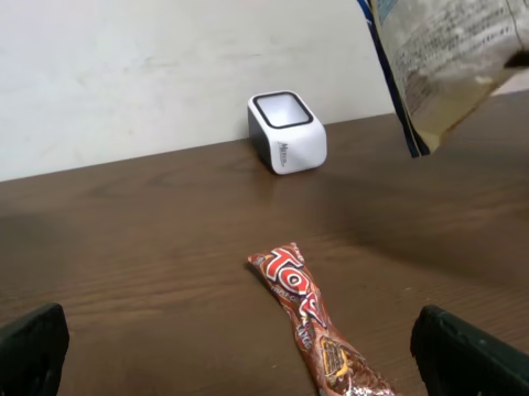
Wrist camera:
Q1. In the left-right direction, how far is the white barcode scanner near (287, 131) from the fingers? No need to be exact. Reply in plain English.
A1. With respect to the gripper tips, the lateral displacement of the white barcode scanner near (287, 131) is 7 cm right.

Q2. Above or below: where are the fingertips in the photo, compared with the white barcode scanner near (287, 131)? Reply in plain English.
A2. The fingertips appear below the white barcode scanner near (287, 131) in the photo.

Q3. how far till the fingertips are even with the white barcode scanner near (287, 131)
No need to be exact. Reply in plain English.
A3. Depth-wise, along the approach, the white barcode scanner near (287, 131) lies in front of the fingers by 42 cm.

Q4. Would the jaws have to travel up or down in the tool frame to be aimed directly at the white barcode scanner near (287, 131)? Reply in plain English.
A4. In the end effector's frame, pointing straight at the white barcode scanner near (287, 131) requires the gripper to move down.

